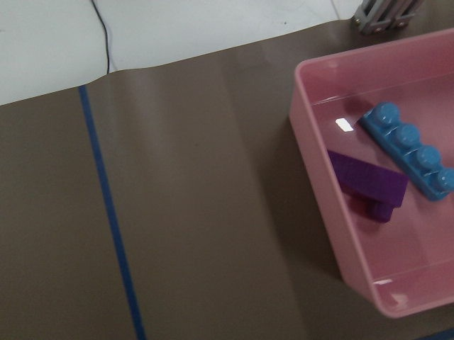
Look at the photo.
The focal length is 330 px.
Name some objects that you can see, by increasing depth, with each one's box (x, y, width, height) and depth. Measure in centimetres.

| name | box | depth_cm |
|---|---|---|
| purple toy brick | [328, 150, 81, 72] | 36.3 |
| blue toy brick | [359, 103, 95, 97] | 36.4 |
| pink plastic bin | [290, 29, 164, 288] | 37.0 |

